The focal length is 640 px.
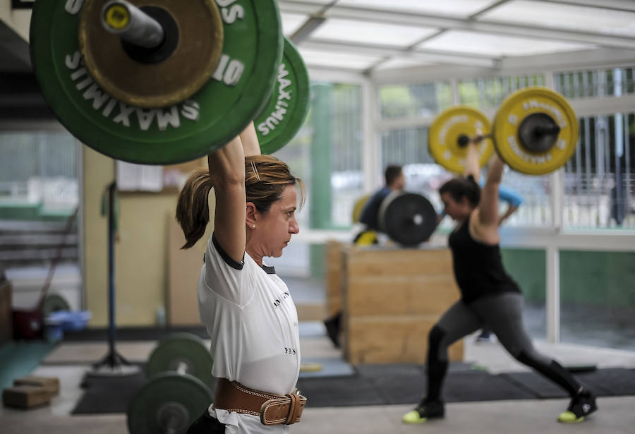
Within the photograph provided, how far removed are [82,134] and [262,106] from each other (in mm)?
321

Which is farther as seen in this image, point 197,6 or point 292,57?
point 292,57

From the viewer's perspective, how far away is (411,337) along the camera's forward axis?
5.25m

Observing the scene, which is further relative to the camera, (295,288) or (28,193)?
(295,288)

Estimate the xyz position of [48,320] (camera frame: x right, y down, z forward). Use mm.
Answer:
(-2515, 962, 6020)

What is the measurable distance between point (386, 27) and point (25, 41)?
10.8 feet

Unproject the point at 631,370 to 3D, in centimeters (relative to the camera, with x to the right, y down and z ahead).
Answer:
(241, 118, 494)

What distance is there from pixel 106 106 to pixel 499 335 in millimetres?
2900

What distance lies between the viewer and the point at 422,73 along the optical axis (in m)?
7.18

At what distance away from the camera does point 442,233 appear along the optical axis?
711 centimetres

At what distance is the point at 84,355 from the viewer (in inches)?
225

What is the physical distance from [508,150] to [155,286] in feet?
15.5

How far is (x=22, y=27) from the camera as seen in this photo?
11.3 feet

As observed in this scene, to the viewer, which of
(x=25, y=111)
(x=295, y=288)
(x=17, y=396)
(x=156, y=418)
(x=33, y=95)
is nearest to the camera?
(x=156, y=418)

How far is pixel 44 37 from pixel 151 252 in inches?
239

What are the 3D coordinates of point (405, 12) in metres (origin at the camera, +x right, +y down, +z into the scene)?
(0.73, -1.69, 5.34)

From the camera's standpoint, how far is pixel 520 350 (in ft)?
11.5

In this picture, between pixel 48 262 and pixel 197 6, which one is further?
pixel 48 262

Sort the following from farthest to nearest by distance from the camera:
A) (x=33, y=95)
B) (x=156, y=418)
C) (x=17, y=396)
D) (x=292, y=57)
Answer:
1. (x=33, y=95)
2. (x=17, y=396)
3. (x=156, y=418)
4. (x=292, y=57)

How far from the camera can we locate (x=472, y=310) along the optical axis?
145 inches

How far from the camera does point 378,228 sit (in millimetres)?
5762

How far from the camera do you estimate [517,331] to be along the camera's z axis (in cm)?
350

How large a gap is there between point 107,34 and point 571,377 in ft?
10.9
